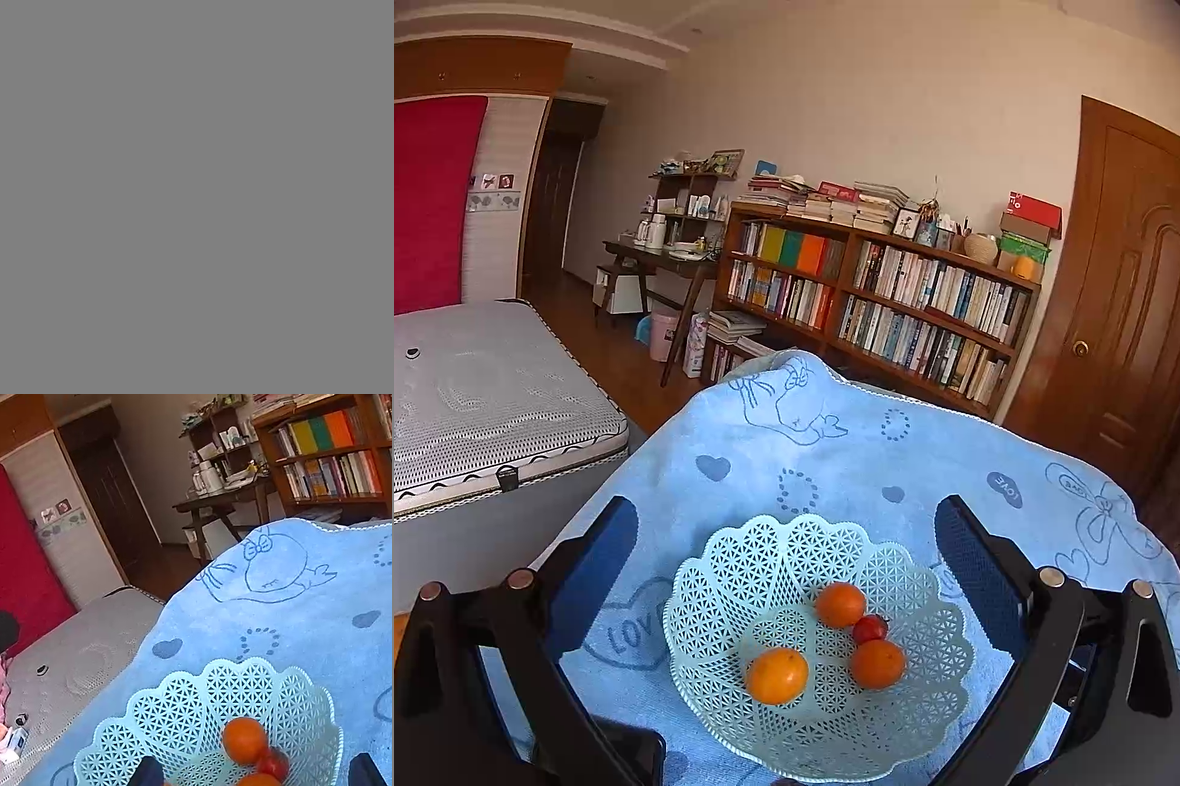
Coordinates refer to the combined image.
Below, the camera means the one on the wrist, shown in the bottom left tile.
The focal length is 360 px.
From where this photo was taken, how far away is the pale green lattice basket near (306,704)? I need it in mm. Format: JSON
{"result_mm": 250}
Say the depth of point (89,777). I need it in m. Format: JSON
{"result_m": 0.26}
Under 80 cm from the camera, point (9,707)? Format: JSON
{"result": false}
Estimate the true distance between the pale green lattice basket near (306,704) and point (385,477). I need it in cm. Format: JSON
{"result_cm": 152}
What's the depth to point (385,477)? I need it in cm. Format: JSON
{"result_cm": 141}
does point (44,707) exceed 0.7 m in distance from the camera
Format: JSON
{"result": true}
